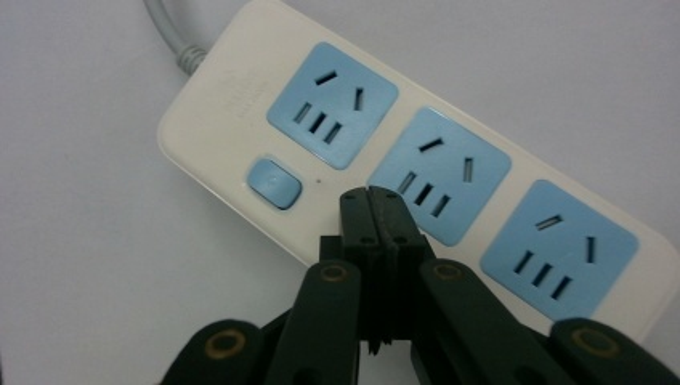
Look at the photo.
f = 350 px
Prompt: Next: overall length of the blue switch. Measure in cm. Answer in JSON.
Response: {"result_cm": 1.9}

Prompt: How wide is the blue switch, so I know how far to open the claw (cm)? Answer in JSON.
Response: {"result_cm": 1.1}

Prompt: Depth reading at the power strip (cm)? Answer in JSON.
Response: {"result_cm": 11.1}

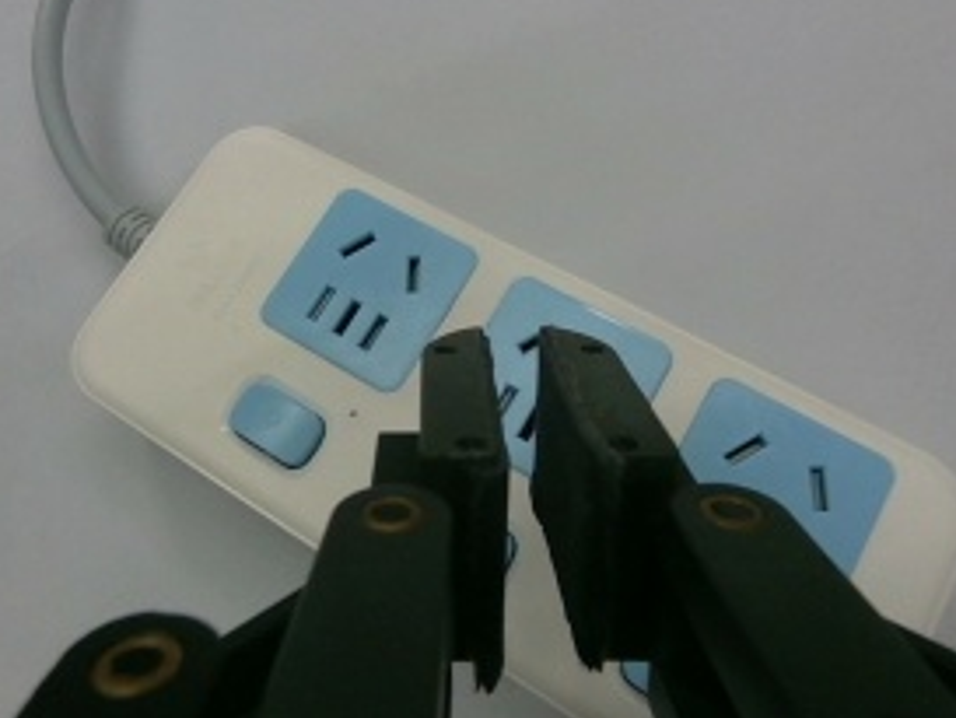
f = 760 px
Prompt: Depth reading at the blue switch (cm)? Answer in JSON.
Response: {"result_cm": 14.6}

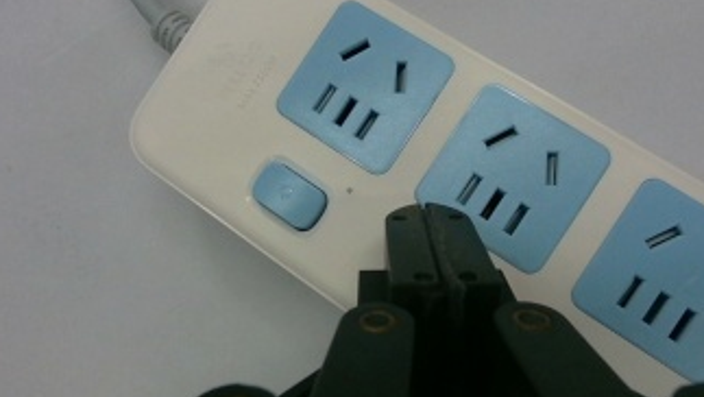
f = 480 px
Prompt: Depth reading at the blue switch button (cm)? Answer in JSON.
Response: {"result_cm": 11.6}

